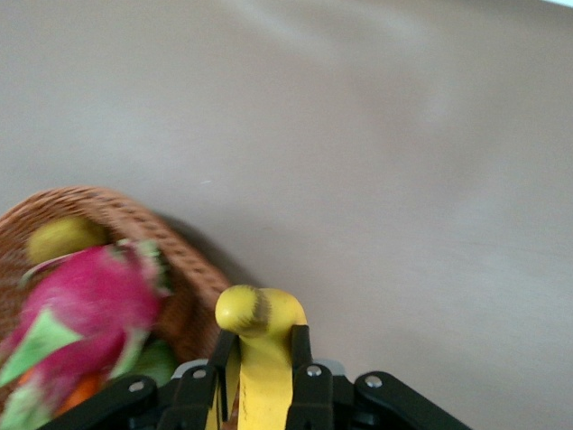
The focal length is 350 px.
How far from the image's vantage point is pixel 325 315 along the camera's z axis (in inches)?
13.69

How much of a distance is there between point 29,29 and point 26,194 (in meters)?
0.207

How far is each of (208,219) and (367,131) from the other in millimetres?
191

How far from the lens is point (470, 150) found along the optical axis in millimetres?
339

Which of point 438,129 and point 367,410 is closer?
point 367,410

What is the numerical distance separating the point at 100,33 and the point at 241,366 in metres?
0.439

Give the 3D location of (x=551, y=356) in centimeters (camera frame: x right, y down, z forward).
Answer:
(24.1, 12.8, 31.2)

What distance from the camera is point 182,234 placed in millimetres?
379

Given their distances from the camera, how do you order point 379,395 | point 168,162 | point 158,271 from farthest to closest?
1. point 168,162
2. point 158,271
3. point 379,395

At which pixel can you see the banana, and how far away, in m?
(263, 354), 0.146 m

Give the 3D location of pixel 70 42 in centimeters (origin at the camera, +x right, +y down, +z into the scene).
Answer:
(-26.2, -20.9, 42.3)

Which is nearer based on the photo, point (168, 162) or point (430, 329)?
point (430, 329)

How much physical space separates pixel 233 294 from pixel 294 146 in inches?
9.93

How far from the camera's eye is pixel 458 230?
335 mm

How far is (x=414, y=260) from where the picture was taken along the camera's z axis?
0.339m

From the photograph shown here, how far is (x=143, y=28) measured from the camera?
16.10 inches

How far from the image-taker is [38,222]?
1.133 feet

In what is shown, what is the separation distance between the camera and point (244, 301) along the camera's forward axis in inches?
5.48
